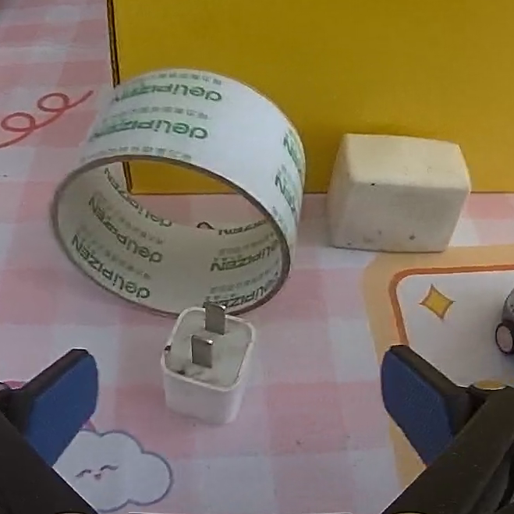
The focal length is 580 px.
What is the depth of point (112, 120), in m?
0.177
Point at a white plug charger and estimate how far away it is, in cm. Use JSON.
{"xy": [208, 365], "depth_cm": 17.5}
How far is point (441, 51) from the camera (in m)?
0.211
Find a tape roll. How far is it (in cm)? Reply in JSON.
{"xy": [183, 189], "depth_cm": 26.3}
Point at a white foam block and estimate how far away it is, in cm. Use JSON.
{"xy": [398, 193], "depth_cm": 22.4}
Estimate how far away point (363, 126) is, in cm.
23.8
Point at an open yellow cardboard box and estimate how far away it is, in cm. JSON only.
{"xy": [382, 53], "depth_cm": 21.1}
